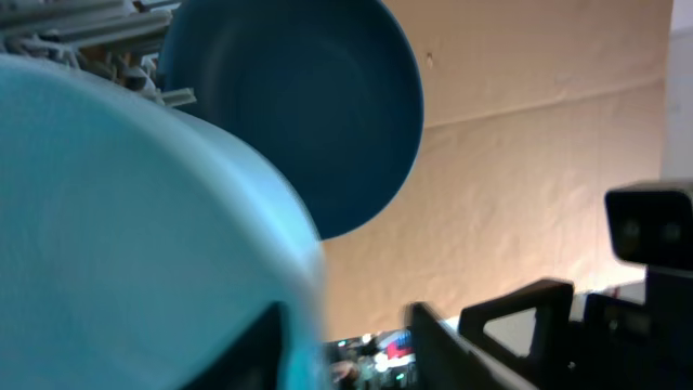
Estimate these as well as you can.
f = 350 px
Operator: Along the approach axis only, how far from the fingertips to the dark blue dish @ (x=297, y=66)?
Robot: 8.7 inches
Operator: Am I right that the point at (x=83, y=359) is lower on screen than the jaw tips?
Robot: yes
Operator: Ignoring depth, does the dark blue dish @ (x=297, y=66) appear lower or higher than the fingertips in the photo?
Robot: higher
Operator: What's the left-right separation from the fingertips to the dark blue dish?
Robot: left by 1.6 inches
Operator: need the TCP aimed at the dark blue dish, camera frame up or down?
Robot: up
